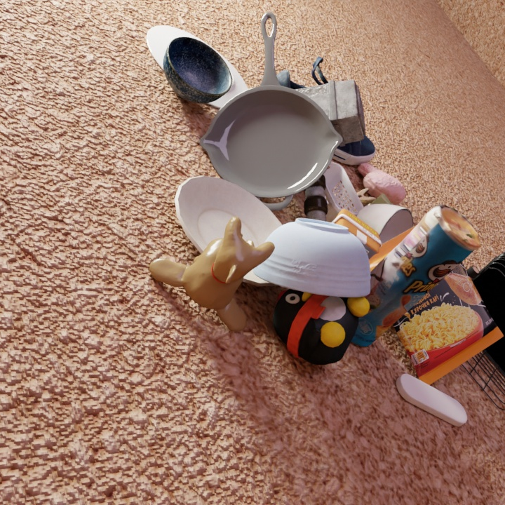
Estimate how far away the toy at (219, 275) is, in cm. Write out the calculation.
Edges: (151, 262), (245, 325)
Actual span ≈ 13.0 cm
Span in pixels = √((245 − 151)² + (325 − 262)²) = 113 px
Focal length ≈ 640 px
Depth = focal length × actual span ÷ span in pixels = 640 × 13.0 ÷ 113 = 73.6 cm
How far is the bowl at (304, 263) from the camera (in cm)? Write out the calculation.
Edges: (252, 270), (369, 292)
Actual span ≈ 14.8 cm
Span in pixels = √((369 − 252)² + (292 − 270)²) = 119 px
Depth = focal length × actual span ÷ span in pixels = 640 × 14.8 ÷ 119 = 79.6 cm
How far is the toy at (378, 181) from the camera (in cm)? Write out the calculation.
Edges: (357, 170), (406, 195)
Actual span ≈ 11.0 cm
Span in pixels = √((406 − 357)² + (195 − 170)²) = 55 px
Depth = focal length × actual span ÷ span in pixels = 640 × 11.0 ÷ 55 = 128.0 cm
